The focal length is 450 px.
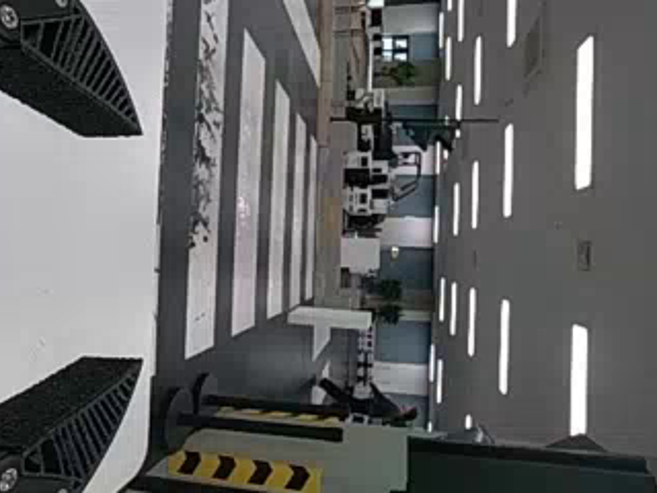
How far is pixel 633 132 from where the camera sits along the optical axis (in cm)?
316.0

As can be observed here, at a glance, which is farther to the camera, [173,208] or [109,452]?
[173,208]

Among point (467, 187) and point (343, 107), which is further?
point (467, 187)

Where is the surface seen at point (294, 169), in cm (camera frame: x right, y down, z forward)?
(-38.9, -86.5, 499.4)

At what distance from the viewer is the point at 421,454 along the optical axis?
1.482 m

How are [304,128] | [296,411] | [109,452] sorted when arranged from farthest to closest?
[304,128] → [296,411] → [109,452]

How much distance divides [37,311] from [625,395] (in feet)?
12.056

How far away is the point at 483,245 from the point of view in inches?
308.58

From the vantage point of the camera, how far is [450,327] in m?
10.752

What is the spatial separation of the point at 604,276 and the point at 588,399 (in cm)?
100.1

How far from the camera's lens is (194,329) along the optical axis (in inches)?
99.27

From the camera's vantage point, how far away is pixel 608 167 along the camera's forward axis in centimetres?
348.7

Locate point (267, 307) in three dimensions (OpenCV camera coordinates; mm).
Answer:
(-560, 553, 4056)

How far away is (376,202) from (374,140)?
4.379 feet

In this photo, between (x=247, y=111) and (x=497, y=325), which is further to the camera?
(x=497, y=325)

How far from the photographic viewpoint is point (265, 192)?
388.5 cm

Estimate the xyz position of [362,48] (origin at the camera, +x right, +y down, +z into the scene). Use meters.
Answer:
(0.740, -4.437, 9.992)

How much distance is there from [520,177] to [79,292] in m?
6.030

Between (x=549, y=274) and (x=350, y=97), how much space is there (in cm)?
543.5

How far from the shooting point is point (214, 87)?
2.678m

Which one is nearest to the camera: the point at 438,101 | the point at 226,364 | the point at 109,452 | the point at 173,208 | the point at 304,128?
the point at 109,452

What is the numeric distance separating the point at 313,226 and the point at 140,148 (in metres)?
5.759

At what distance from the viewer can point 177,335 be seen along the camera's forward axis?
90.96 inches
